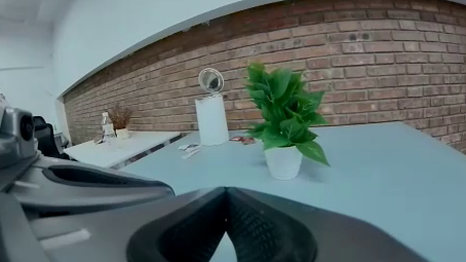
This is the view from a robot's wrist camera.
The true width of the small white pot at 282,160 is 0.078m.
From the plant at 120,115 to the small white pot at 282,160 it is 1.075m.
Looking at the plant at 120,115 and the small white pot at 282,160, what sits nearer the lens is the small white pot.
